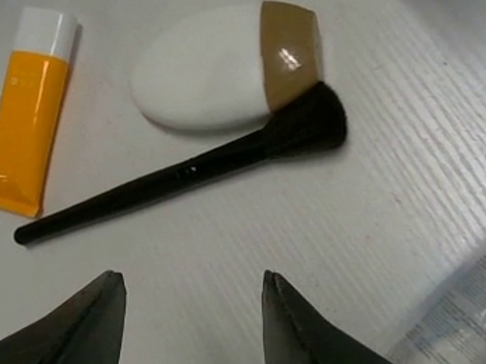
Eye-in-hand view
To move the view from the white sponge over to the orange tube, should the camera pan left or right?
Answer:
left
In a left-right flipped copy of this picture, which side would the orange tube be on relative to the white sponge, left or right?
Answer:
right
